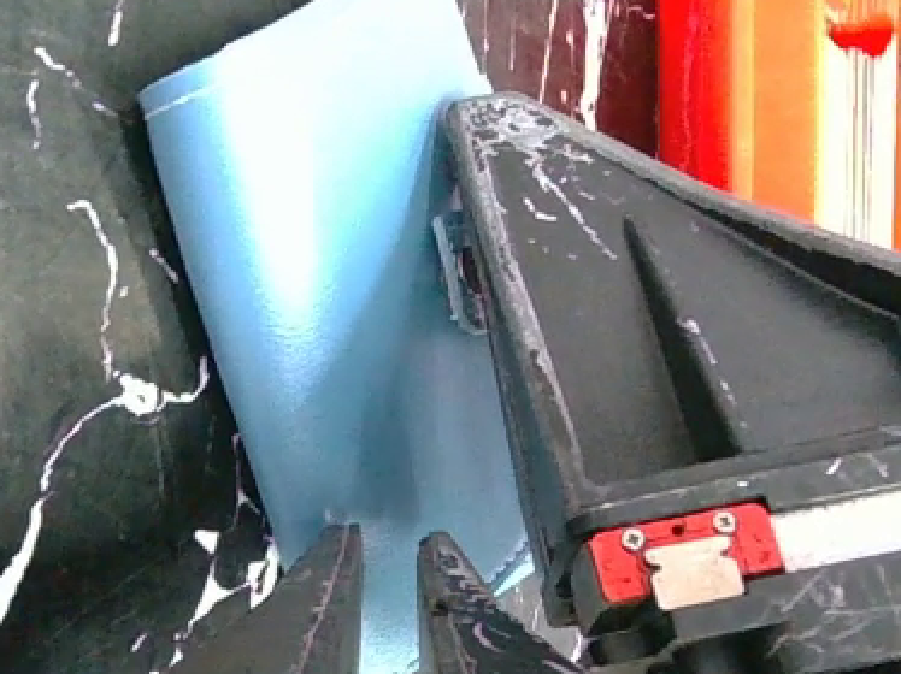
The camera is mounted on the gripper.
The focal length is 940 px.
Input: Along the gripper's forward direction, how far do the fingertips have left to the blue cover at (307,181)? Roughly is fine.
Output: 35 mm
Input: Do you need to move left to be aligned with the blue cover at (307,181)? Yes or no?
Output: yes
